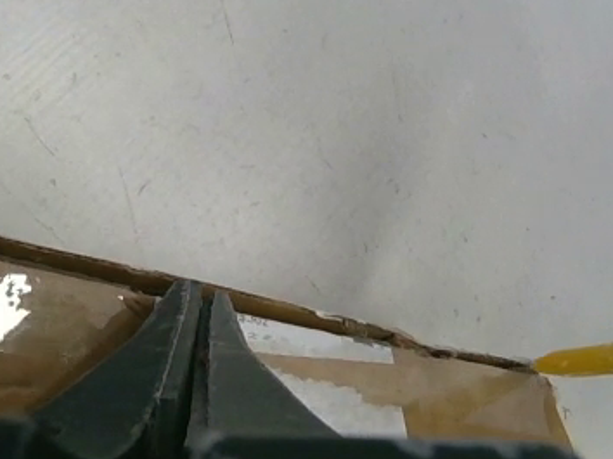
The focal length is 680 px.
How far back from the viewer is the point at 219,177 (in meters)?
0.250

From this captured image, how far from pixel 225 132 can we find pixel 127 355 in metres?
0.168

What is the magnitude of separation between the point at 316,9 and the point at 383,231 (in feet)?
0.336

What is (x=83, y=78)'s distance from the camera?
219 millimetres

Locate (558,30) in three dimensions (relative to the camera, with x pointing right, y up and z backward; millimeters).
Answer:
(160, 128, -457)

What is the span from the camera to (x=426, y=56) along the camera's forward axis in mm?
354

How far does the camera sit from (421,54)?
0.351 metres

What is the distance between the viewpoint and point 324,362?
170mm

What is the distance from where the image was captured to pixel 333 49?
30.6 centimetres

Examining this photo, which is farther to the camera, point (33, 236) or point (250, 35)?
point (250, 35)

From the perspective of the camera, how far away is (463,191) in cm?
35.3

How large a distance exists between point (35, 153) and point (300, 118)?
0.117m

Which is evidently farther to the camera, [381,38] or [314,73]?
[381,38]

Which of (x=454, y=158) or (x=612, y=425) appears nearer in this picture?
(x=454, y=158)

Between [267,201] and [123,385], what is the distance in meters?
0.180

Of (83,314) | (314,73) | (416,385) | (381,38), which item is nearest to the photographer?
(83,314)

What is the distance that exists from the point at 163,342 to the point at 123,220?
123mm

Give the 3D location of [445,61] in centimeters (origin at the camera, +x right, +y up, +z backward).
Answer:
(7.1, 8.7, -36.4)

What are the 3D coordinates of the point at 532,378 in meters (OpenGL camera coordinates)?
(0.070, -0.047, -0.223)

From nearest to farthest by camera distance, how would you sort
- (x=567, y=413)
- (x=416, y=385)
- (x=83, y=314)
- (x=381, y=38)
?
(x=83, y=314), (x=416, y=385), (x=381, y=38), (x=567, y=413)

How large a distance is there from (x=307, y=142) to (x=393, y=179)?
0.053m

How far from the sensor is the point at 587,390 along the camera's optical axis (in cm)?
39.9

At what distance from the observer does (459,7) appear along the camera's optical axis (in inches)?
15.06
